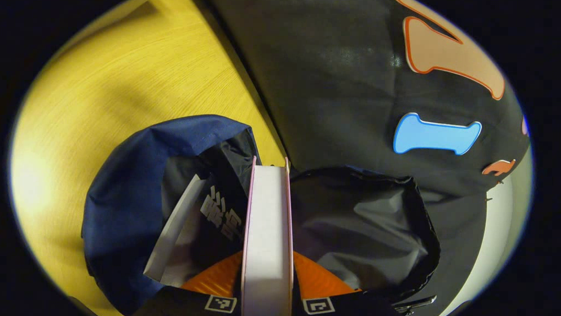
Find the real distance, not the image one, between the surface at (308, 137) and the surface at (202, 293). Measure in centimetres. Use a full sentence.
The direct distance between the surface at (308, 137) and the surface at (202, 293) works out to 44 cm.
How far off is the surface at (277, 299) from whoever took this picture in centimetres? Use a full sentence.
The surface at (277, 299) sits 7 cm from the camera.
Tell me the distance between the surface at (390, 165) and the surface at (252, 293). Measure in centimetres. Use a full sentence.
The Euclidean distance from the surface at (390, 165) to the surface at (252, 293) measures 55 cm.
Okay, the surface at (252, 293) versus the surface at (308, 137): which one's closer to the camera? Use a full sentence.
Between the surface at (308, 137) and the surface at (252, 293), the nearer to the camera turns out to be the surface at (252, 293).
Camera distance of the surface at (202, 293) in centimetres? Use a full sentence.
The surface at (202, 293) has a depth from the camera of 5 cm.
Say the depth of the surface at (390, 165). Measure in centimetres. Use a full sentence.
From the viewpoint of this photo, the surface at (390, 165) is 48 cm away.
